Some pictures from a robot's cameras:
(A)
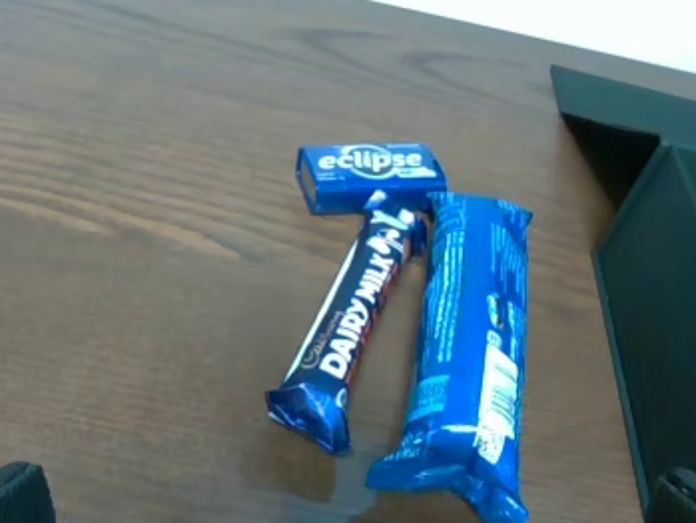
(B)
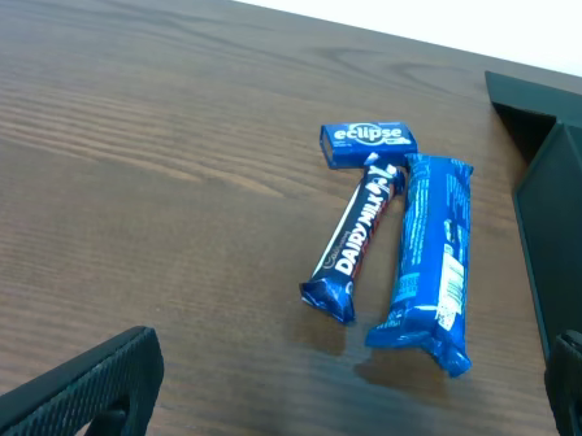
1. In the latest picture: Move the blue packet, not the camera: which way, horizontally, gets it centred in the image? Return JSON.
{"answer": "left"}
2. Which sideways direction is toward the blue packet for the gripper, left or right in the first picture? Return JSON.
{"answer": "right"}
